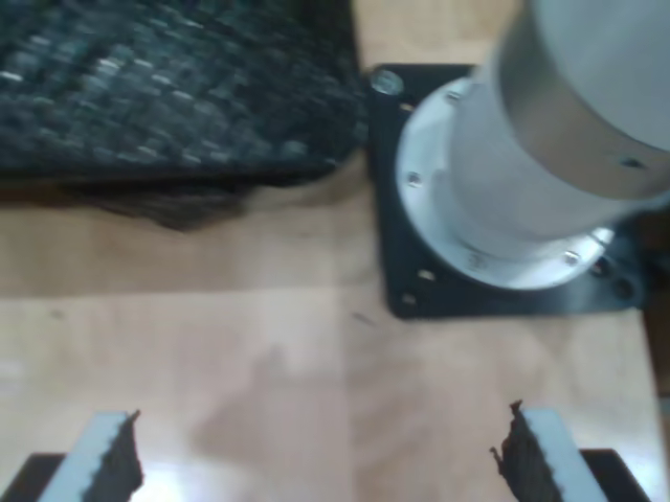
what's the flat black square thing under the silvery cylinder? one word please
plate
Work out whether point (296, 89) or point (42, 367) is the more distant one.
Point (42, 367), I'd say.
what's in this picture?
a blurry view looking down at a pale wooden surface, with a silvery cylinder bolted to a black plate, something shiny and black beside it, and two gripper fingers at the bottom.
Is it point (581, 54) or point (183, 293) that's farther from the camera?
Point (183, 293) lies farther out.
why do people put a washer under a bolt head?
it spreads the load so the bolt doesn't dig into or damage the surface.
